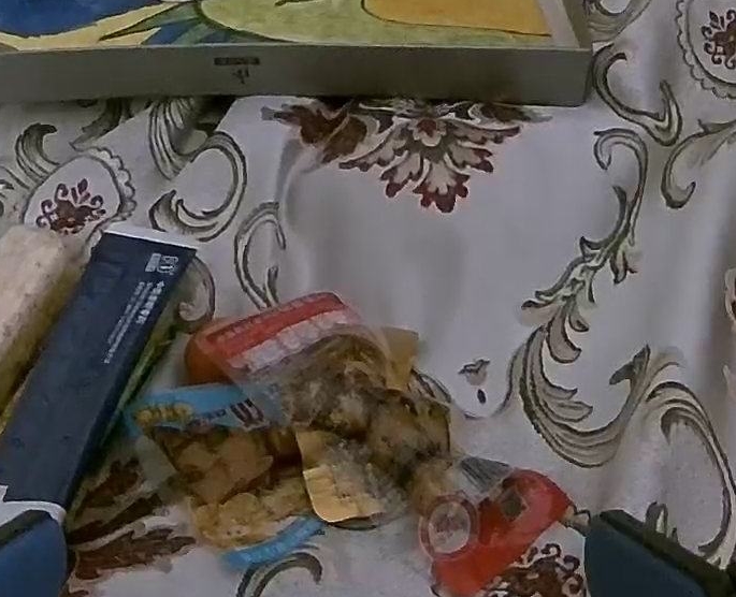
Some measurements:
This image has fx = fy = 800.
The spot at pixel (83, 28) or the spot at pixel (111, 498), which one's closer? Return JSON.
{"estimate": "spot at pixel (111, 498)"}
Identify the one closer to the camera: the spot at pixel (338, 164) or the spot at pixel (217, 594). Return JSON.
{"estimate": "spot at pixel (217, 594)"}
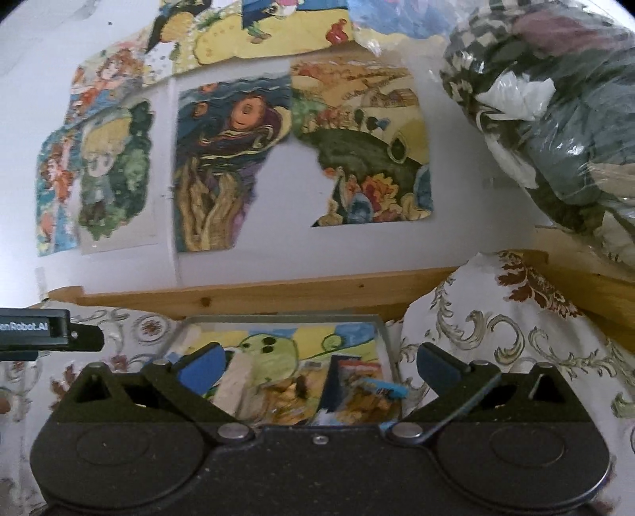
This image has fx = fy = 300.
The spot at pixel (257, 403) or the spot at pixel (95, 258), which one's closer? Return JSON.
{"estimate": "spot at pixel (257, 403)"}
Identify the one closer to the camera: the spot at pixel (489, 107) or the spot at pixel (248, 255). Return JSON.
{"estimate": "spot at pixel (489, 107)"}
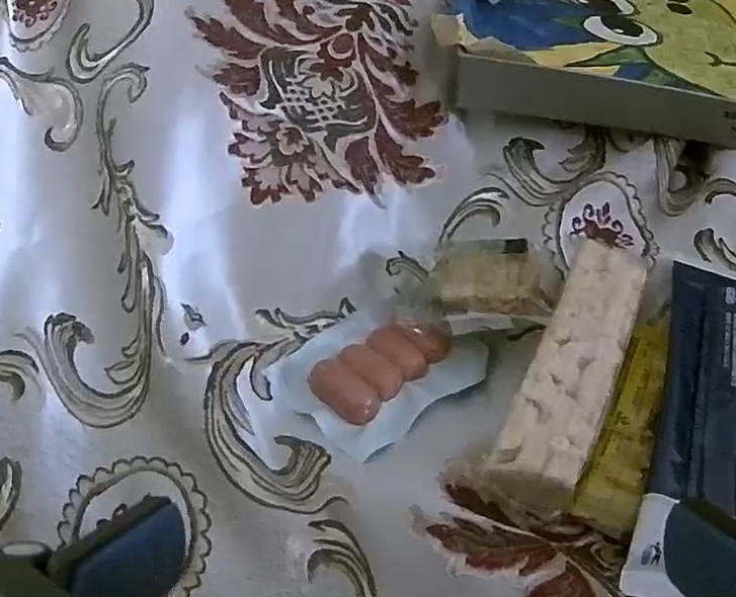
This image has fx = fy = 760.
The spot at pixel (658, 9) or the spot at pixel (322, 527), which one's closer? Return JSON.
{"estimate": "spot at pixel (322, 527)"}
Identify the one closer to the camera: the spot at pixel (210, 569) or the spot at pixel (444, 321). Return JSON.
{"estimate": "spot at pixel (210, 569)"}
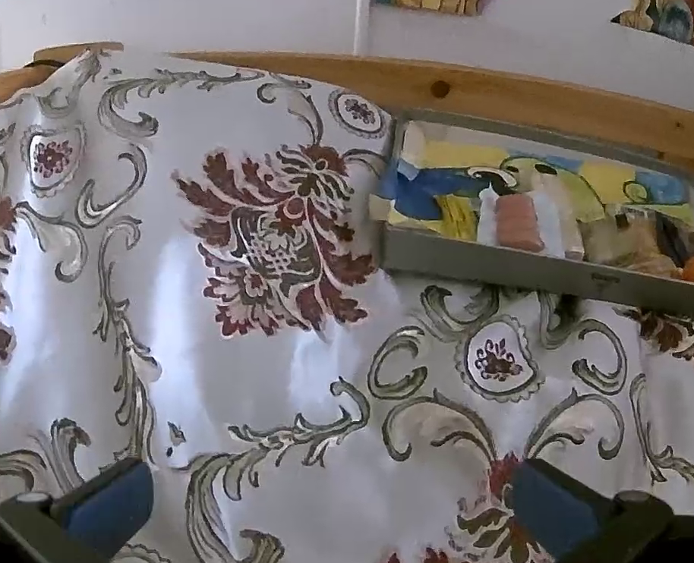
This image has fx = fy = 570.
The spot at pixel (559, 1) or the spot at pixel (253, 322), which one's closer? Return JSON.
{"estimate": "spot at pixel (253, 322)"}
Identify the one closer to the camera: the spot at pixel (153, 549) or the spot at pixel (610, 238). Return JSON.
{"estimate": "spot at pixel (153, 549)"}
